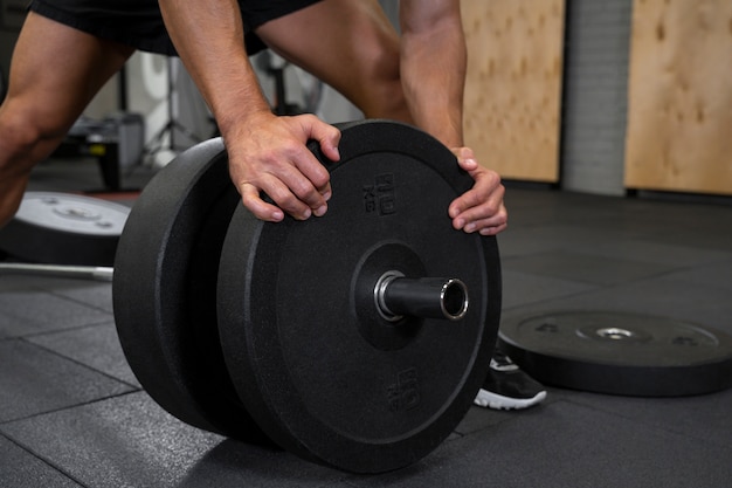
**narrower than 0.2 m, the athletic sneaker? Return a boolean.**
True

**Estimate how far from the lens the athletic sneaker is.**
1.9 m

